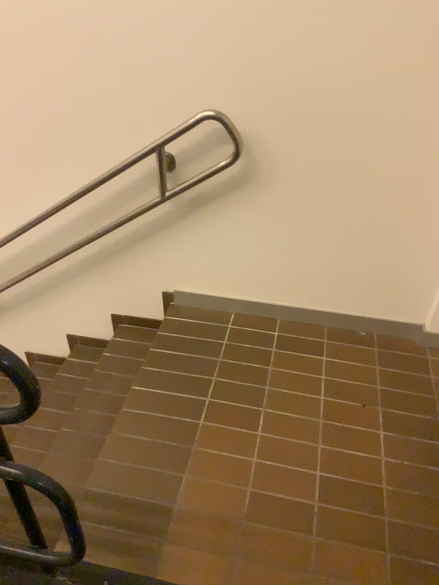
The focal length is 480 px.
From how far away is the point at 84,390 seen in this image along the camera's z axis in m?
2.15

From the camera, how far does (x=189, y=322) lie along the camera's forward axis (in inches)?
84.7

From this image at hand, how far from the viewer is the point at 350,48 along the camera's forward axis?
147 centimetres

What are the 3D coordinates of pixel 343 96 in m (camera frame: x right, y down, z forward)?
(0.40, -0.61, 1.56)

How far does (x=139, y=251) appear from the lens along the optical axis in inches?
83.8

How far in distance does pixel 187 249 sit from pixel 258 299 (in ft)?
1.26

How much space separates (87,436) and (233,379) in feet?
2.00

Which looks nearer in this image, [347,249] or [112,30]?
[112,30]

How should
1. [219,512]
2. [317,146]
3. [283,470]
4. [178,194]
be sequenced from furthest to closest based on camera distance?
[178,194] → [317,146] → [283,470] → [219,512]

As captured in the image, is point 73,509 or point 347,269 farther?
point 347,269

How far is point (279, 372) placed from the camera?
6.25 ft

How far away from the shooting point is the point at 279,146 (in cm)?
171

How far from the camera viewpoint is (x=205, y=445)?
1.63 meters

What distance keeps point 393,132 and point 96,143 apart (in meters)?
1.08

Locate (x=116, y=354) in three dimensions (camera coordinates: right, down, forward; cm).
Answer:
(-48, 32, 228)

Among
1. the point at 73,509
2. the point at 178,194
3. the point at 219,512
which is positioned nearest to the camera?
the point at 73,509

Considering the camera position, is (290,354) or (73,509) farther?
(290,354)

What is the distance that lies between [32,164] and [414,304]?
1667mm

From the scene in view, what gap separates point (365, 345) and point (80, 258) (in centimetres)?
133

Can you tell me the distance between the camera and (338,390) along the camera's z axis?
6.03 feet

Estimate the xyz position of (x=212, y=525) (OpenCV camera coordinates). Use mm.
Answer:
(-17, 694, 1402)

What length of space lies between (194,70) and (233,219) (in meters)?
0.57

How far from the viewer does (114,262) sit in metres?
2.20
